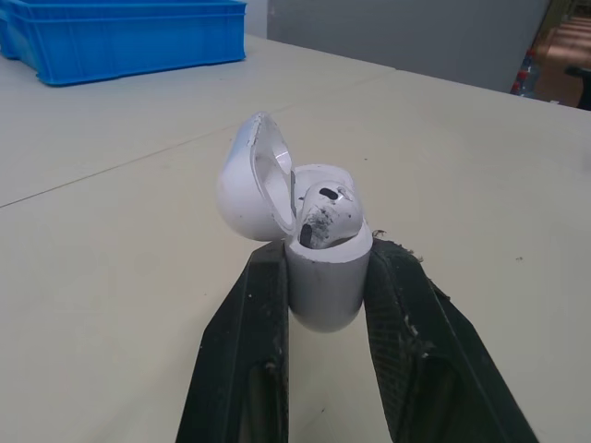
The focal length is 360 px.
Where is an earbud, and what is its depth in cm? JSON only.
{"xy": [331, 214], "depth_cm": 7.6}
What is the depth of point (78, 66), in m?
0.417
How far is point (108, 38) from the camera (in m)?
0.422
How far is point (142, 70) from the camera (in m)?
0.471
